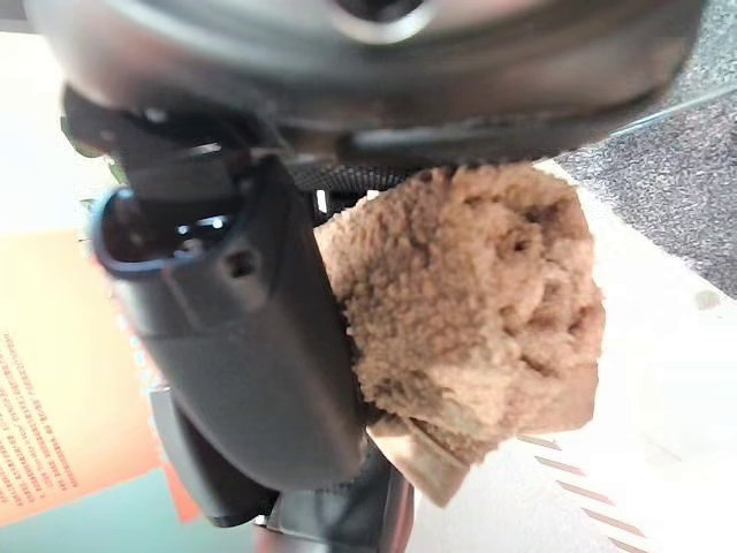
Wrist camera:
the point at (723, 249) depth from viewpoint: 43 centimetres
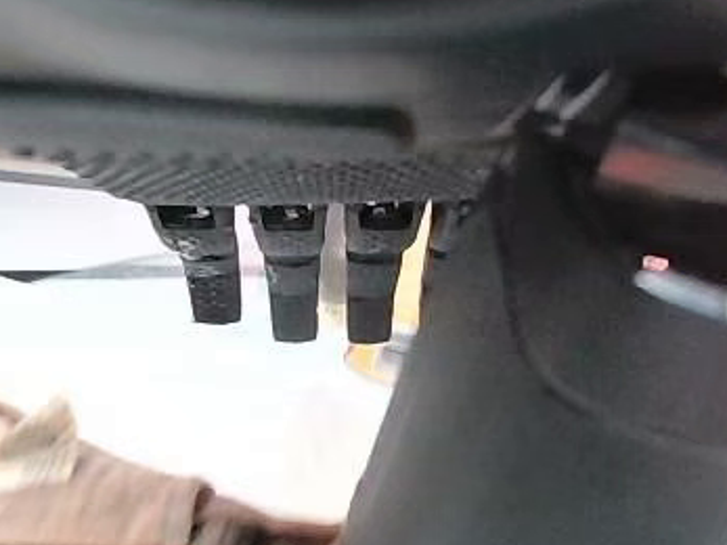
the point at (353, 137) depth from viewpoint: 7 centimetres
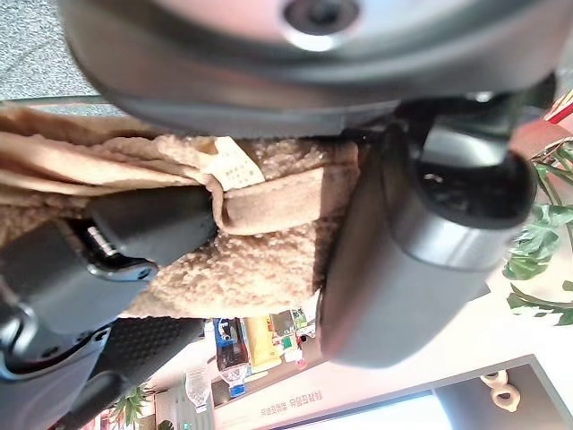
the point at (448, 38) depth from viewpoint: 4 centimetres
